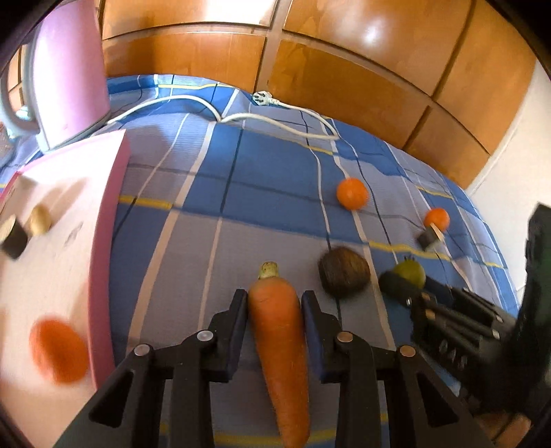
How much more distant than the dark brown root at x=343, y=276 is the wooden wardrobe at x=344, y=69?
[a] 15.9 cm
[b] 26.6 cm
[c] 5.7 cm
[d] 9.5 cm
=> a
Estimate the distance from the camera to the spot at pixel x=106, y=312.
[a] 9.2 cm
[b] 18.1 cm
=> a
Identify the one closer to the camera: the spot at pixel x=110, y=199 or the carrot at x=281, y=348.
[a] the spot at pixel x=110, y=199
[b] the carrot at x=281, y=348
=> b
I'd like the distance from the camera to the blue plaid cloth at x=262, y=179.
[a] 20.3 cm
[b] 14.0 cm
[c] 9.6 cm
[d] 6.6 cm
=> a
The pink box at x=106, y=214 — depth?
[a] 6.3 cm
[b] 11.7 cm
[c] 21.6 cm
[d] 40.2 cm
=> b
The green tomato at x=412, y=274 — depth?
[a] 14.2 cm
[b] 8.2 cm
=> a
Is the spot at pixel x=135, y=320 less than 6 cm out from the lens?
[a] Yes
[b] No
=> b
